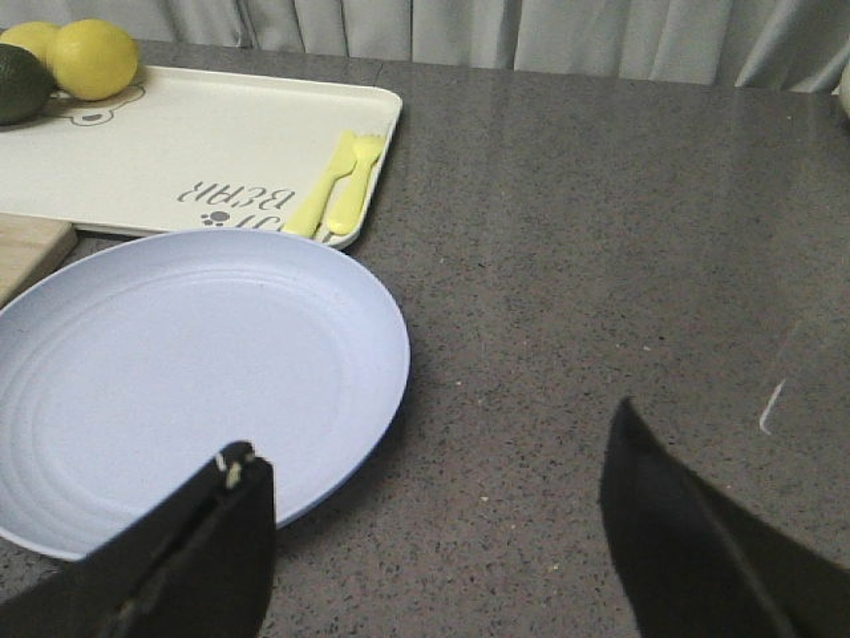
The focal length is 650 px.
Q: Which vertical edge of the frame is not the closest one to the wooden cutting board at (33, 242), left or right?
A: Right.
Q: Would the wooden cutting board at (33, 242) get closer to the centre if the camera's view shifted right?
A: No.
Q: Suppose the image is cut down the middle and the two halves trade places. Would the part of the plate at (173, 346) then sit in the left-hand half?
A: No.
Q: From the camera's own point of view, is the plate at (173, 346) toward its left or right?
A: Left.
